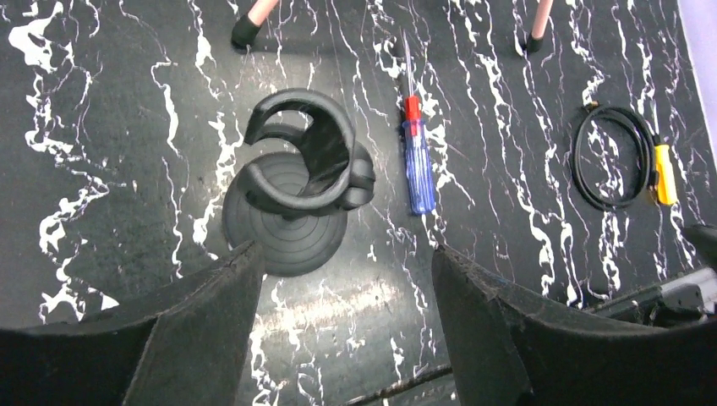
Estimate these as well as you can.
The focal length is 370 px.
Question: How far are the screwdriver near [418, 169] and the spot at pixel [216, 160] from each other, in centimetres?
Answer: 19.3 cm

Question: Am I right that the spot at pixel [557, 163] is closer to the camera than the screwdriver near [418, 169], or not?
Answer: No

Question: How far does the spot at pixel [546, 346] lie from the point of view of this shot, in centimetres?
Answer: 6.3 cm

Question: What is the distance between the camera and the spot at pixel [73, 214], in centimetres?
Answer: 28.2 cm

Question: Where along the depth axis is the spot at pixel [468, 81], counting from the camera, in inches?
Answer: 16.6 in

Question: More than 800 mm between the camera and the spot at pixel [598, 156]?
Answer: No

